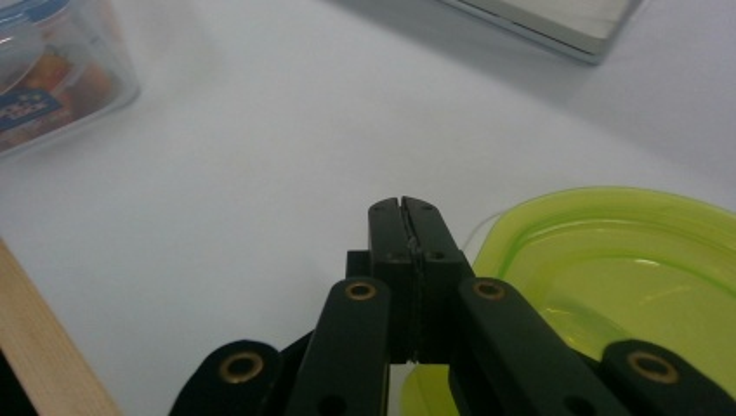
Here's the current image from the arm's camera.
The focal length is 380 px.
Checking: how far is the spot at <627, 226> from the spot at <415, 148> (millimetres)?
They're about 103 millimetres apart.
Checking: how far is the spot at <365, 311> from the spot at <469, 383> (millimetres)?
They're about 23 millimetres apart.
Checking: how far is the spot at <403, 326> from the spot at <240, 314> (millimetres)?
They're about 105 millimetres apart.
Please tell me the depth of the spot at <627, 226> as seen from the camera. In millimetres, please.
Somewhere near 167 millimetres.
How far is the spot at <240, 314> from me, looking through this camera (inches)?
6.4 inches.
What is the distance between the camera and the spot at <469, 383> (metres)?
Close to 0.067 metres.
